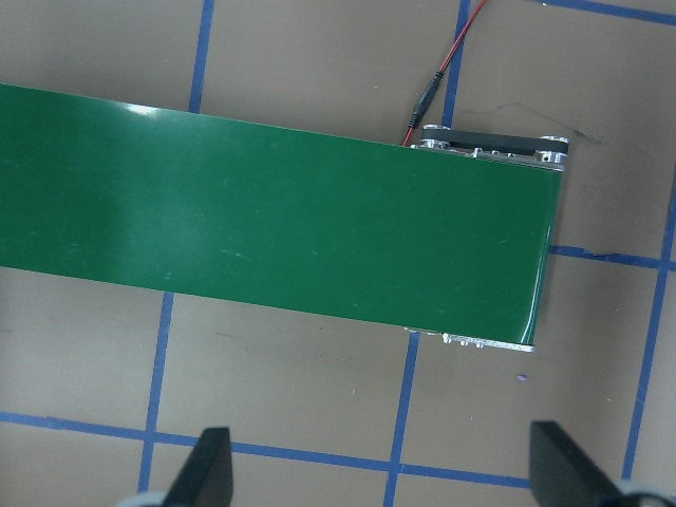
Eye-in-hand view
**Pixel 305,177 is how far from the camera?**
40.9 cm

**Pixel 259,429 is how far from the camera?**
48.5 cm

**Pixel 637,111 is how far from the camera?**
48.0 cm

